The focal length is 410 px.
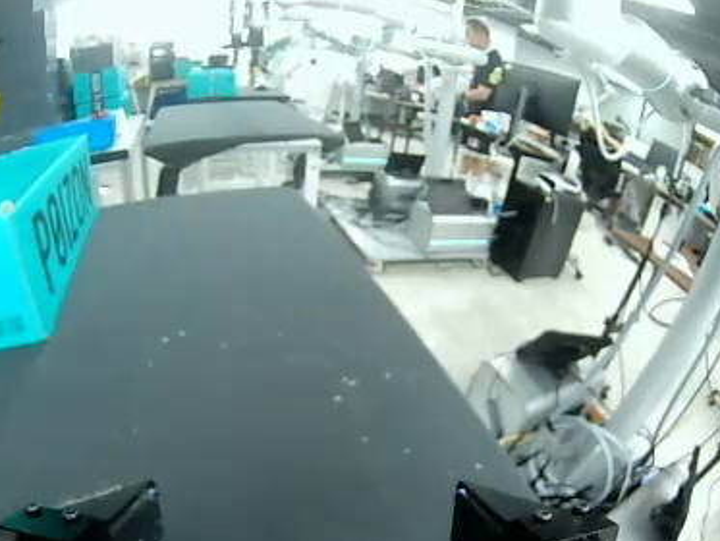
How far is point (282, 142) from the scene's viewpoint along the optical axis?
136.3 cm

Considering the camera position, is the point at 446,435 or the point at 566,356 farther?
the point at 566,356

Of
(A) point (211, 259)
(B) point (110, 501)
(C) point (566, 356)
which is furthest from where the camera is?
(C) point (566, 356)

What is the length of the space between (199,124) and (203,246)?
1167 millimetres

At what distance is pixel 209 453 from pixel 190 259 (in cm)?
32.0

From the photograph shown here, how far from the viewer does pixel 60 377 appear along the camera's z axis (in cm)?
31.0

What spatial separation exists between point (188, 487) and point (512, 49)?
5.926 meters

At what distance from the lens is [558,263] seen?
2.304 m

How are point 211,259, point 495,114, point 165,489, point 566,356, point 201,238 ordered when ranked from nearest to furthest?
point 165,489 < point 211,259 < point 201,238 < point 566,356 < point 495,114

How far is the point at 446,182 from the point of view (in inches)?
82.82

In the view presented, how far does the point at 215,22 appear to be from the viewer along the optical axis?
3881 mm

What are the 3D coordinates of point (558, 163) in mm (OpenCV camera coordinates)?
(1198, -684, 2205)

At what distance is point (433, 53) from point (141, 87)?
12.786ft

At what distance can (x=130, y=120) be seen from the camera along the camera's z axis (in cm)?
166.7

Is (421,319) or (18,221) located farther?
(421,319)

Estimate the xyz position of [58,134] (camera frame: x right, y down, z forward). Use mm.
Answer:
(-1058, -566, 1144)

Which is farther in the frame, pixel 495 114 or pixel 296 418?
pixel 495 114

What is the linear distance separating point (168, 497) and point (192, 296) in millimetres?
264

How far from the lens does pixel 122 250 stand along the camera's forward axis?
537 mm

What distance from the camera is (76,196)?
51.0 cm

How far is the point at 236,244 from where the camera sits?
1.917ft

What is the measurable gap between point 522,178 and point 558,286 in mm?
683

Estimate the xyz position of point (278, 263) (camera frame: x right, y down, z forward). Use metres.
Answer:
(-0.108, -0.010, 0.545)
